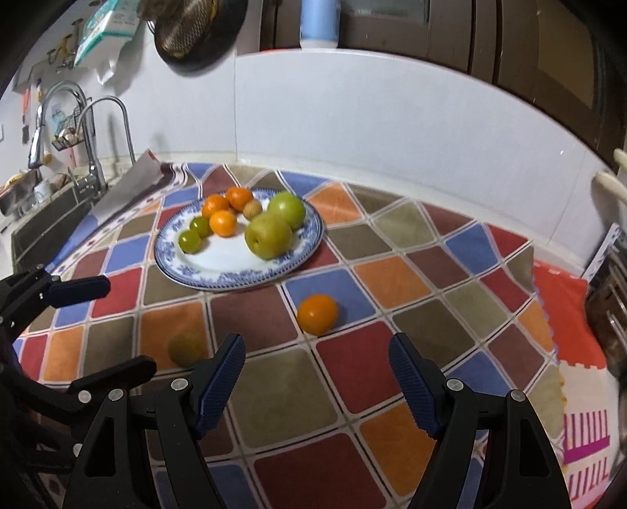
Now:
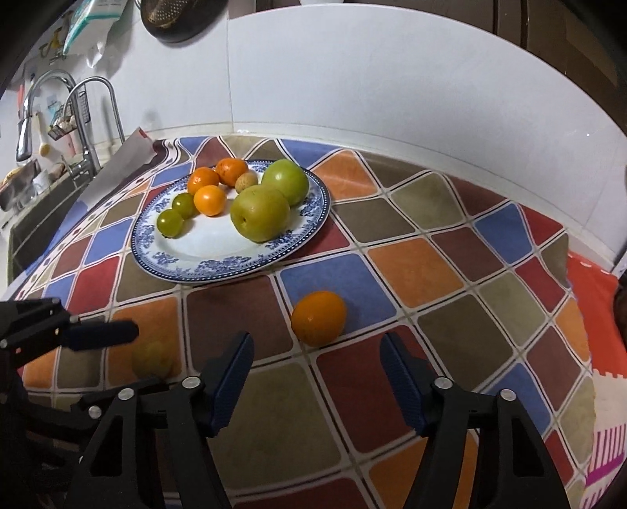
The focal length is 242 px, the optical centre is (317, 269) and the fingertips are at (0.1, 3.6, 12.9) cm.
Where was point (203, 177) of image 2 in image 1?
[216, 203]
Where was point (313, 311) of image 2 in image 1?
[314, 308]
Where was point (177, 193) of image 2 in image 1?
[192, 215]
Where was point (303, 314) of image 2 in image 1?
[306, 311]
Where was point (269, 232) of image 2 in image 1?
[276, 251]
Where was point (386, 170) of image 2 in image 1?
[370, 199]
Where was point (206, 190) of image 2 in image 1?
[220, 215]
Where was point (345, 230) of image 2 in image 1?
[335, 250]
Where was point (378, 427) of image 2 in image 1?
[365, 394]
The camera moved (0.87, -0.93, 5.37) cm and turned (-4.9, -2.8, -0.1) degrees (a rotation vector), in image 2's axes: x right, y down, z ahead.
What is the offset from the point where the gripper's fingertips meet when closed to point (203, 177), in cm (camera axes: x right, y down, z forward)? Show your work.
In image 1: (216, 203)
Lens distortion: too large to triangulate
Depth ≈ 23.3 cm
Right of the camera ≈ -12.6 cm
Down from the camera ≈ -10.1 cm
Offset = (right, down, depth) - fingertips = (-12.6, -10.1, 23.3) - (0.1, 3.6, 12.9) = (-12.7, -13.7, 10.4) cm
Would closing now pinch that exact spot? no
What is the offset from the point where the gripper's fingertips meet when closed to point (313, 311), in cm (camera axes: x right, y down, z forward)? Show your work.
In image 1: (314, 308)
Lens distortion: small
Without the rotation = (314, 308) rotated by (4.9, 2.8, 0.1) degrees = (326, 287)
Disparity in y = 287 - 311 = -24 px
Pixels from centre = 287 - 269 = 18 px
Depth = (focal length × move down - pixels from centre × move ahead) / disparity = (242 × (-0.93) - 18 × 5.37) / (-24) = (-225.06 - 96.66) / (-24) = -321.72 / (-24) = 13.4 cm
Right of the camera = (x - centre x) × depth / focal length = (313 - 317) × 13.4 / 242 = -0.2 cm
Down from the camera = (y - centre y) × depth / focal length = (311 - 269) × 13.4 / 242 = 2.3 cm
Offset = (right, down, depth) - fingertips = (-0.2, 2.3, 13.4) - (0.1, 3.6, 12.9) = (-0.3, -1.3, 0.5) cm
Would closing now pinch that exact spot? maybe
